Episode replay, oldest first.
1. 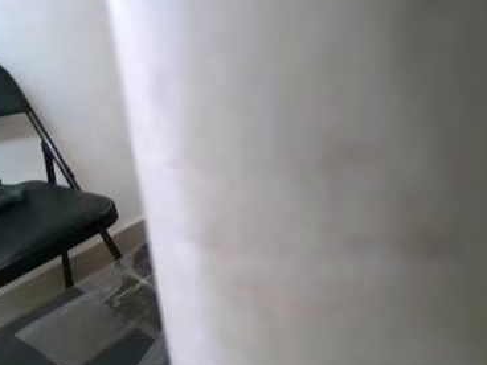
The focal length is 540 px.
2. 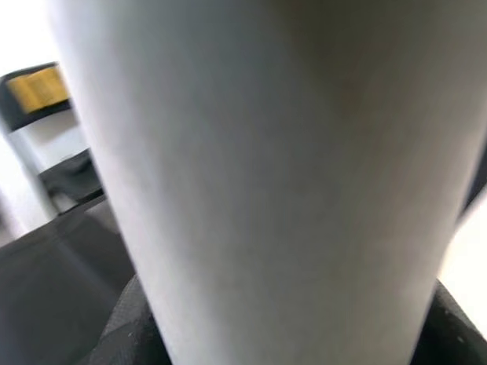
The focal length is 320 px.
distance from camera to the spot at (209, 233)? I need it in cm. Around 5.4 cm.
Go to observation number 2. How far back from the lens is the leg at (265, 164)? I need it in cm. Around 4.8 cm.
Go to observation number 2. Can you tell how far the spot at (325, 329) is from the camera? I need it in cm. Around 6.2 cm.
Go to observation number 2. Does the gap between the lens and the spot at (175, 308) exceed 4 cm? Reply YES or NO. YES.
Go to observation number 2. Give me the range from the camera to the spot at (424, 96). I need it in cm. Around 4.5 cm.
